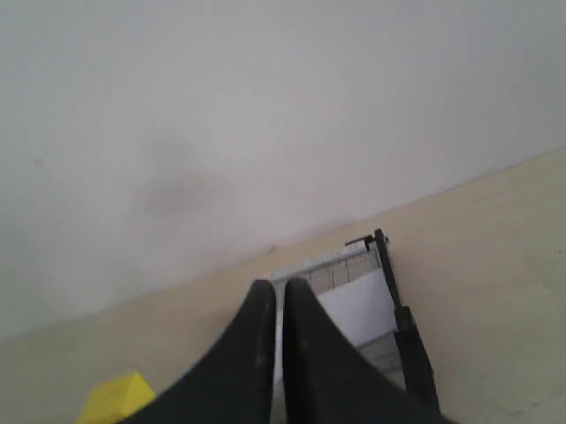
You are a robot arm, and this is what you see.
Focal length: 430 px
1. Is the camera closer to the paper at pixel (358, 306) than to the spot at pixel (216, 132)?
yes
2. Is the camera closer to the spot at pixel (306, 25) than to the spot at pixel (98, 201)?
yes
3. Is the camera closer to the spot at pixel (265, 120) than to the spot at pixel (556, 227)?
no
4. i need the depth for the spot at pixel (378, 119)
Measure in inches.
It's roughly 25.6 inches from the lens.
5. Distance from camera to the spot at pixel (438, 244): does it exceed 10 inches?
yes
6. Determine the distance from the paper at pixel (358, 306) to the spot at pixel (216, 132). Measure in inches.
That's roughly 13.9 inches.
